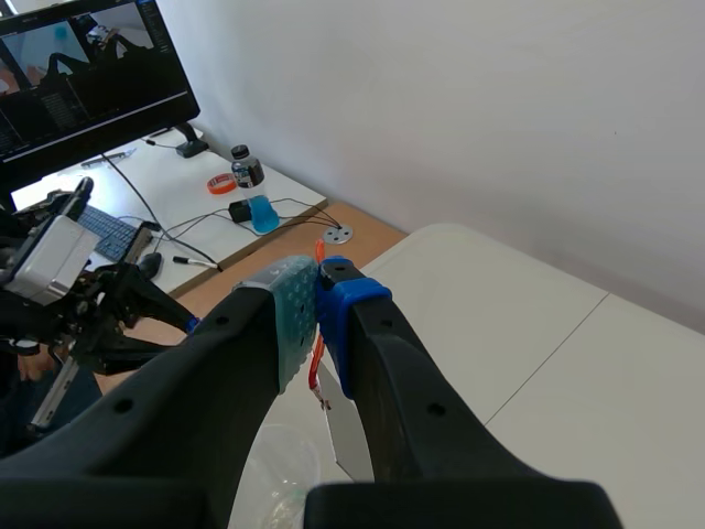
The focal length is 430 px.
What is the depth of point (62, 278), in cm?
23.3
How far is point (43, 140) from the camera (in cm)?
115.2
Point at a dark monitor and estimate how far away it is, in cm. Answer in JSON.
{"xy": [94, 79], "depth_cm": 116.3}
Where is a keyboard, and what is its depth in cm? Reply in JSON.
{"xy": [116, 234], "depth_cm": 119.6}
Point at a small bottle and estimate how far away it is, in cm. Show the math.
Position in the image: (248, 171)
Endpoints: (238, 145), (269, 230)
Size in pixels = √((269 − 238)² + (230 − 145)²) = 90 px
Real size ≈ 22.5 cm
Depth = focal length × real size / size in pixels = 430 × 22.5 / 90 = 107.5 cm
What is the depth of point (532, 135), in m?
0.63
